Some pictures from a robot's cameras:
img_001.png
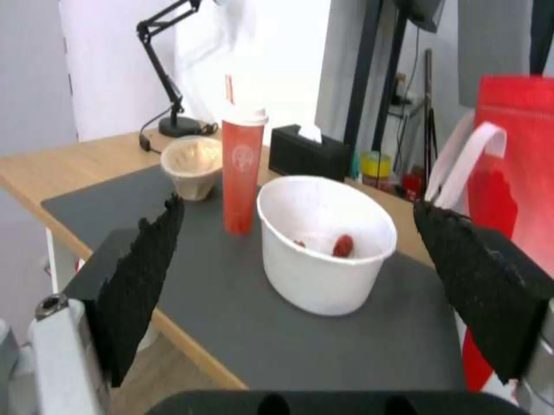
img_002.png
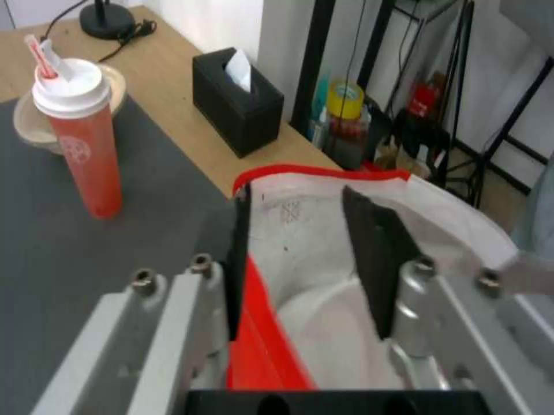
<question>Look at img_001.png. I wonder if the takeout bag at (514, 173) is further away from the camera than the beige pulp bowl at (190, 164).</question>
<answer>No.</answer>
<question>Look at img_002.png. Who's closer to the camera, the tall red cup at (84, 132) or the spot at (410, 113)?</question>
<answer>tall red cup at (84, 132)</answer>
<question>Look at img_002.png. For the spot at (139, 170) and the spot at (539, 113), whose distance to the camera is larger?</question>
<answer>spot at (539, 113)</answer>
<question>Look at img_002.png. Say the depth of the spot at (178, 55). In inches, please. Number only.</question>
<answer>33.6</answer>
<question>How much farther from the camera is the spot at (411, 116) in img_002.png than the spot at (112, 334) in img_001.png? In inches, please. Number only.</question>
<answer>79.9</answer>
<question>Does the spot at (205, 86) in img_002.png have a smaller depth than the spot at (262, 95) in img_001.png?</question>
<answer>Yes.</answer>
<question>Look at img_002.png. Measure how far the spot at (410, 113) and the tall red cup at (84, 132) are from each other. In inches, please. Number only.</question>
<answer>86.3</answer>
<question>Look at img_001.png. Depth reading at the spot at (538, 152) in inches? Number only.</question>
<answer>10.6</answer>
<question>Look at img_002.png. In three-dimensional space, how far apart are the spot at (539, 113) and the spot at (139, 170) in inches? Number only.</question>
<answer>120.7</answer>
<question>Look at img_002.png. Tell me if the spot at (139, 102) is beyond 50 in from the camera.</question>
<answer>No.</answer>
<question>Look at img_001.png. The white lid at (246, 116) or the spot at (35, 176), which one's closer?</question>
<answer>white lid at (246, 116)</answer>
